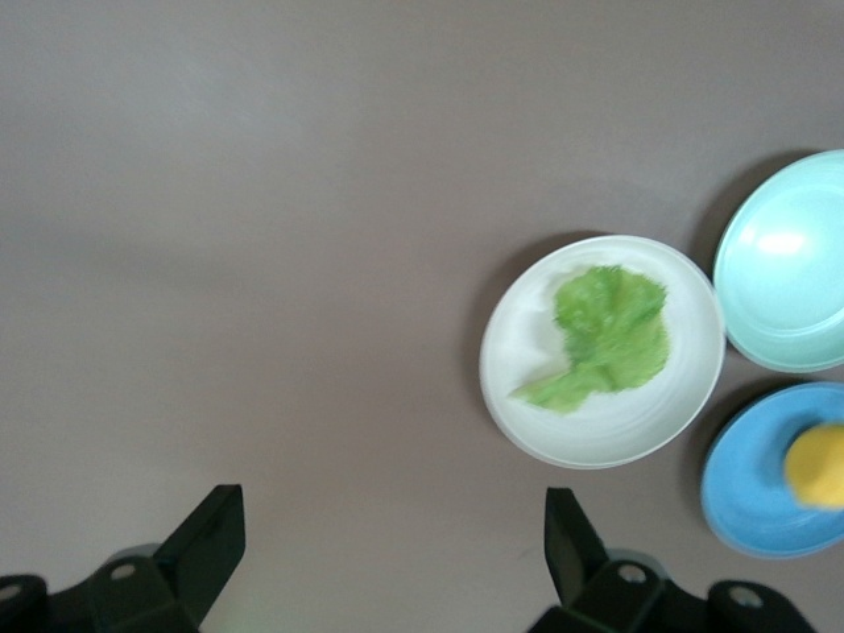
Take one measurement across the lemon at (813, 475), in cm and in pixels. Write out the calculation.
Actual size: about 7.5 cm
Endpoints: (813, 427), (813, 507)
Size in pixels = 507 - 427 = 80 px
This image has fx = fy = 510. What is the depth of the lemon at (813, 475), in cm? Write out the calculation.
Distance = focal length * actual size / size in pixels = 510 * 7.5 / 80 = 47.8 cm
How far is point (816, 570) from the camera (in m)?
0.58
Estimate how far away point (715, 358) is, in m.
0.48
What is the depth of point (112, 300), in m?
0.46
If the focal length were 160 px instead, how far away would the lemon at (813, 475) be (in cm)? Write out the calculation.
Distance = focal length * actual size / size in pixels = 160 * 7.5 / 80 = 15.0 cm
